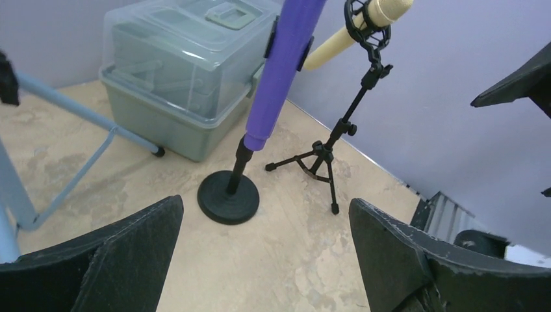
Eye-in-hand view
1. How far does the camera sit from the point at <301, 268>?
455 mm
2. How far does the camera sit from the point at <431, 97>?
640 mm
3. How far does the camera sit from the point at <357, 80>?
724 mm
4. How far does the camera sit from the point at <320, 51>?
522 mm
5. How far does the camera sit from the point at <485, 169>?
636 mm
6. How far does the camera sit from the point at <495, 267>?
62 mm
